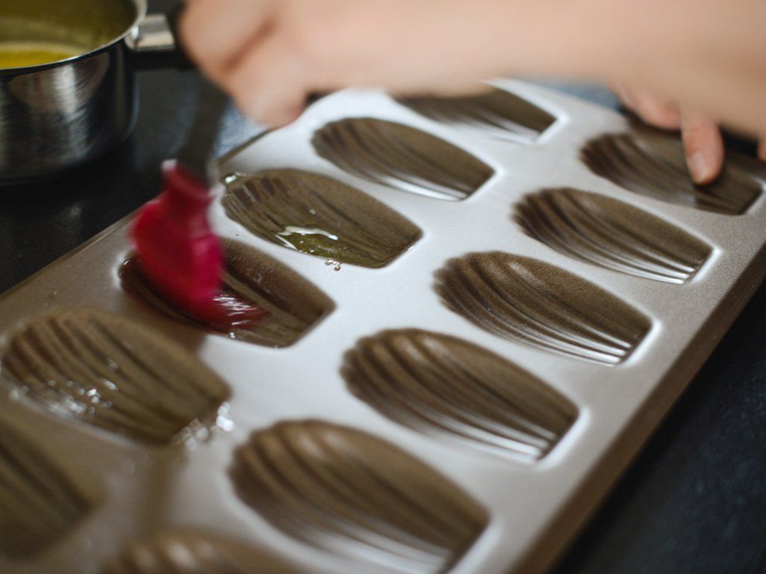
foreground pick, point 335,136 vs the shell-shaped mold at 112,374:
shell-shaped mold at 112,374
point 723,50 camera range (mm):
377
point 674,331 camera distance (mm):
444
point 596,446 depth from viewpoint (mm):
402
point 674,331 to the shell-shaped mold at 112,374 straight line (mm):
178
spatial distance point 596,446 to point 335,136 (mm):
189
